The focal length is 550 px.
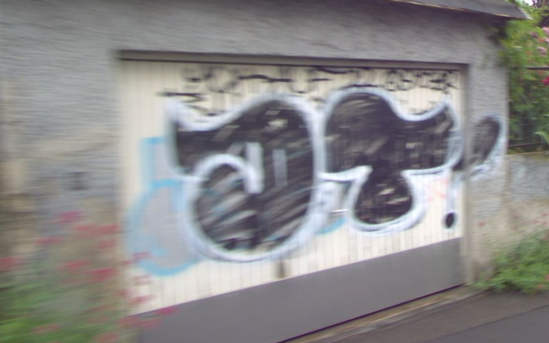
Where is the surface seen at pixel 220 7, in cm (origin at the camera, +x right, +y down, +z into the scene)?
(-36, -110, 388)

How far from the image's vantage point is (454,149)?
5.35 m

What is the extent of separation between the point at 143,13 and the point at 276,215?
1.72m

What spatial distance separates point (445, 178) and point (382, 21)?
1.72 m

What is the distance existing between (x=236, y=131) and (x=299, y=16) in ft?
3.26

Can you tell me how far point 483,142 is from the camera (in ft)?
17.6

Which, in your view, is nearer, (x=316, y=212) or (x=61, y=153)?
(x=61, y=153)

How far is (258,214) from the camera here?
4333 millimetres

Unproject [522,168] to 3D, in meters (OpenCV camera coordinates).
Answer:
(2.79, -0.03, 5.79)

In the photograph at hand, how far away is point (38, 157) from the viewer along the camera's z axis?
11.3ft

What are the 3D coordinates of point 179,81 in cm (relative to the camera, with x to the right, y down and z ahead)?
(-66, -61, 399)

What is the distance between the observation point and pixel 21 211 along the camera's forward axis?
11.4 ft

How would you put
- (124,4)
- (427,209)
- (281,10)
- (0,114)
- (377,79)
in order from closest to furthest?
(0,114), (124,4), (281,10), (377,79), (427,209)

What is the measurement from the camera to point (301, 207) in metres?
4.49

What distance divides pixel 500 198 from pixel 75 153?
13.7ft

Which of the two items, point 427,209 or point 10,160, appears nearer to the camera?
point 10,160

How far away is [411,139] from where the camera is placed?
5131 mm

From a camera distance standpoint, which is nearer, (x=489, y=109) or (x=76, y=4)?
(x=76, y=4)

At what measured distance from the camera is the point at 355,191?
474 cm

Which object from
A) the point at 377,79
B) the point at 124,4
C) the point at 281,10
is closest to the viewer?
the point at 124,4

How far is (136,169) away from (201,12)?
112 centimetres

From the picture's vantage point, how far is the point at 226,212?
4.16 m

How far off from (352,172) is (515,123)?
2.67 meters
